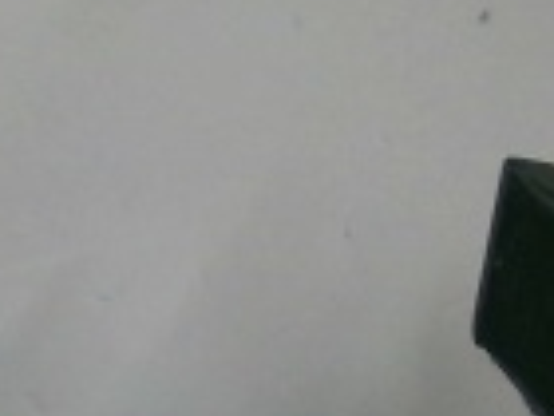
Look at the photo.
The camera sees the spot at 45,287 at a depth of 16 centimetres.
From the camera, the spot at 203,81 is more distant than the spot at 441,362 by 5 centimetres.
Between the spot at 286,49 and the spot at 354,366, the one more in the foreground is the spot at 354,366.
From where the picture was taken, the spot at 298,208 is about 16 centimetres away.
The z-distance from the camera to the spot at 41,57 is 21 centimetres.
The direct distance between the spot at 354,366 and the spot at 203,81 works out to 8 centimetres.
